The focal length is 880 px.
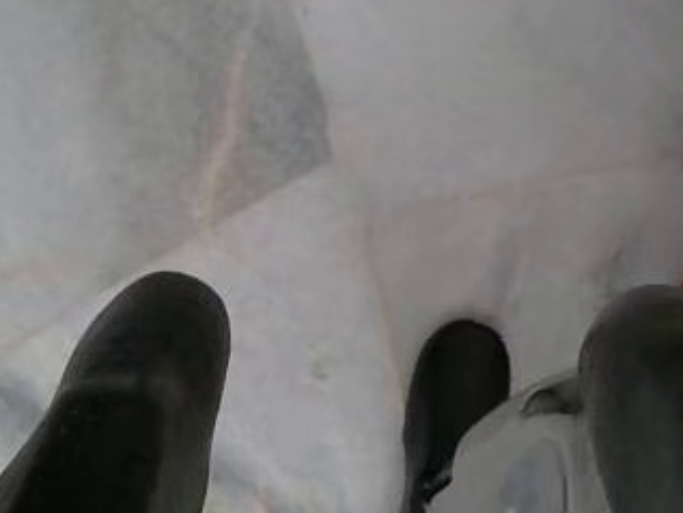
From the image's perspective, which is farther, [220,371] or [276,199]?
[276,199]

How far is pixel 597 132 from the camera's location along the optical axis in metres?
0.653

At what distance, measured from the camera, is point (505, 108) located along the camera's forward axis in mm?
655

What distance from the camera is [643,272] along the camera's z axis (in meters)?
0.646

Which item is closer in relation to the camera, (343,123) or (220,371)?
(220,371)

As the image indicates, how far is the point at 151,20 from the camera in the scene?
66.8cm

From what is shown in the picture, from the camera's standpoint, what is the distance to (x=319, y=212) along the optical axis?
65.5 cm

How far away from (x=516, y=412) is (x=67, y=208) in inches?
17.43

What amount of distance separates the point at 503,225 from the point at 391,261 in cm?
8.7

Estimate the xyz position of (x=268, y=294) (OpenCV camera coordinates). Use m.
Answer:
(-0.055, 0.029, 0.653)

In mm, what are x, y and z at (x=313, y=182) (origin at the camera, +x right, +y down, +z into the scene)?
(-22, -55, 656)

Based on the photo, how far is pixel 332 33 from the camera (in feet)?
2.173

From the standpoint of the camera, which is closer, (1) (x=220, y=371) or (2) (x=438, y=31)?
(1) (x=220, y=371)

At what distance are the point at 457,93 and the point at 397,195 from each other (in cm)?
8.8

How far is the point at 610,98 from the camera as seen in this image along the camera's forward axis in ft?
2.145

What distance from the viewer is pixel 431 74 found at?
0.658m

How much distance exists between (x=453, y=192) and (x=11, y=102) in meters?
0.340

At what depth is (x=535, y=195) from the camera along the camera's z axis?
651 mm

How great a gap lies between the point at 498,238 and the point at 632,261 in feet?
0.328

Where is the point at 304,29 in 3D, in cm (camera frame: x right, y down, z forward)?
(-2.8, -16.9, 66.3)

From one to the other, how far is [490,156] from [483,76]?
0.195 ft
